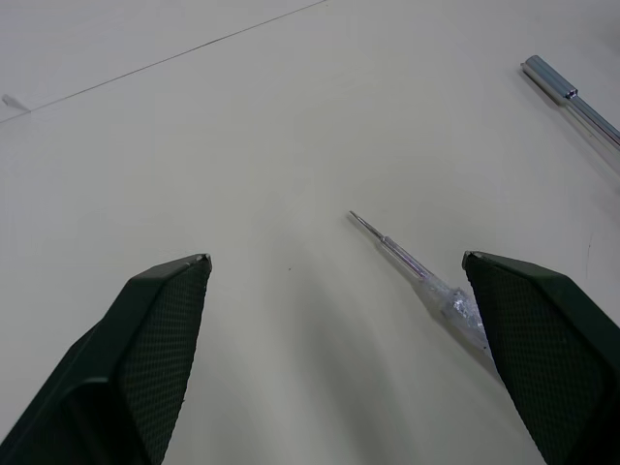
The spot at 133,86 has a depth from the camera of 26 cm.
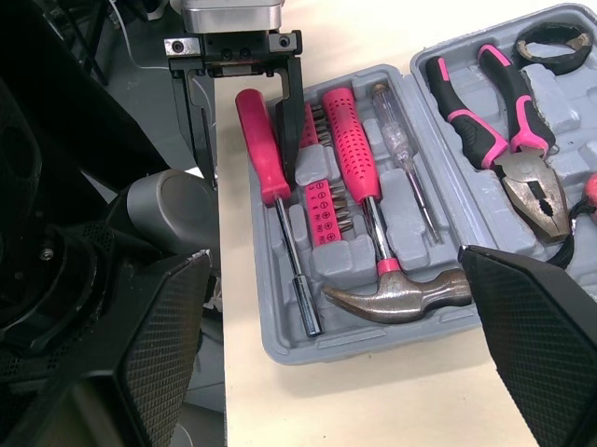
The spot at 426,158 has a depth from the camera of 22 cm.
